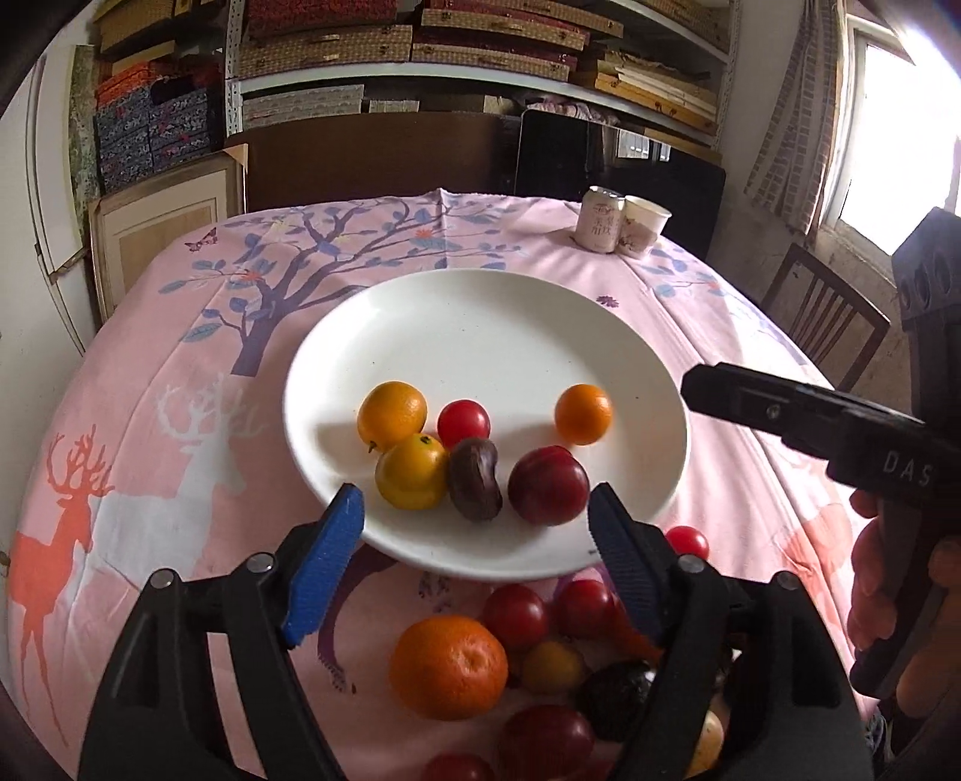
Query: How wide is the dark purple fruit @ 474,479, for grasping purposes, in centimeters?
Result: 2 cm.
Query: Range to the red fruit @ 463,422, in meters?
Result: 0.20 m.
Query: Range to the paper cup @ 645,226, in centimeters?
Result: 46 cm.
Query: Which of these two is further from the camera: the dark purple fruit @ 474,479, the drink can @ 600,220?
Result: The drink can.
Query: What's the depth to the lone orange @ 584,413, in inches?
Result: 8 in.
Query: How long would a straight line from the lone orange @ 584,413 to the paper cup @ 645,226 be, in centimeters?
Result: 40 cm.
